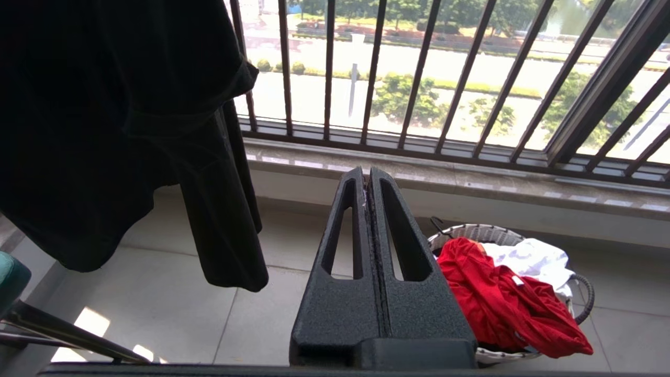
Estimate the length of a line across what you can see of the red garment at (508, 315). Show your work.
True span ~ 17.8 cm
Endpoints: (493, 344), (530, 277)
Span in the image = sqrt((530 - 493)**2 + (344 - 277)**2) = 77 px
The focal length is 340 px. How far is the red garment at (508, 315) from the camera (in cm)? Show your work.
Distance = focal length * true span / span in the image = 340 * 17.8 / 77 = 78.6 cm
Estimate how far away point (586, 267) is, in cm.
127.3
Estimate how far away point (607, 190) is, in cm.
115.9
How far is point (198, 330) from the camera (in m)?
1.086
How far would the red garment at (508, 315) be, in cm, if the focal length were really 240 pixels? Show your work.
Distance = focal length * true span / span in the image = 240 * 17.8 / 77 = 55.5 cm
